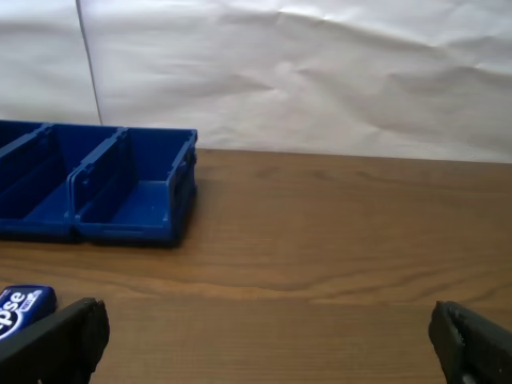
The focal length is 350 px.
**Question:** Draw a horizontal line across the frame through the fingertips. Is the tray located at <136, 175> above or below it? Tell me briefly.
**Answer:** The tray located at <136, 175> appears above the fingertips in the frame.

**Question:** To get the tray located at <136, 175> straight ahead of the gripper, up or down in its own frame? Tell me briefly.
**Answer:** Shift down.

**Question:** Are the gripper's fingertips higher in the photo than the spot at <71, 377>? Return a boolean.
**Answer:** True.

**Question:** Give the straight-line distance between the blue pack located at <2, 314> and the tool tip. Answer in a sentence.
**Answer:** The distance from the fingertips to the blue pack located at <2, 314> is 26.6cm.

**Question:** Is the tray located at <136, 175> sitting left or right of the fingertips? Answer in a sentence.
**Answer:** The lateral correction needed for the tray located at <136, 175> is to the left.

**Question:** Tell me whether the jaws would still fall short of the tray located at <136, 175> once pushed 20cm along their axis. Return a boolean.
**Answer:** True

